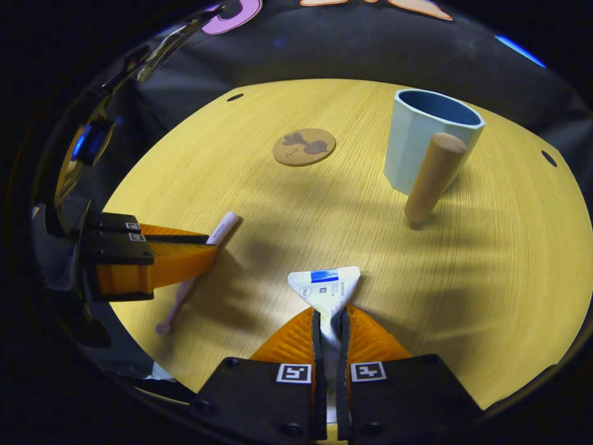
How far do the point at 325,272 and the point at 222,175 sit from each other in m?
0.202

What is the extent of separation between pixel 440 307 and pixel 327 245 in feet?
0.372

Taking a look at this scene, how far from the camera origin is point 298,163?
21.7 centimetres

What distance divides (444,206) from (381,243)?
8.1cm

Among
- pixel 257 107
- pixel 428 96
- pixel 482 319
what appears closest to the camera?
pixel 482 319

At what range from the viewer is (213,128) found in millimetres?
350

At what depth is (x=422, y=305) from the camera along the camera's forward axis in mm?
117

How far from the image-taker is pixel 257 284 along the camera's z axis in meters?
0.162

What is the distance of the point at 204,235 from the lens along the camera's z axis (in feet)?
0.592

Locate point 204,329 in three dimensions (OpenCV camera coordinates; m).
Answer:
(-0.095, 0.114, 0.152)

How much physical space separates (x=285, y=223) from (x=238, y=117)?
31.6 centimetres

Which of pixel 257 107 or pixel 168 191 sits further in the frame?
pixel 257 107

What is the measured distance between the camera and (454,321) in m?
0.100

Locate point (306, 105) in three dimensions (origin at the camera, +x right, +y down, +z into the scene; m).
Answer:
(0.007, -0.248, 0.311)

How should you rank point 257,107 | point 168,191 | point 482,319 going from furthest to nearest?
point 257,107, point 168,191, point 482,319

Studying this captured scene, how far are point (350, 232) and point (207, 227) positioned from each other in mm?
155

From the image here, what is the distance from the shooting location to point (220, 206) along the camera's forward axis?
8.66 inches

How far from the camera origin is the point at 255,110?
34.6cm

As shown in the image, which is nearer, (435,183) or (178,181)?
(435,183)

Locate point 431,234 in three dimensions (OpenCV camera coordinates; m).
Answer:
(0.117, 0.012, 0.143)

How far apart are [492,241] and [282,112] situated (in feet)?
1.263

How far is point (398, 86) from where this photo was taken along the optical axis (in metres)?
0.318
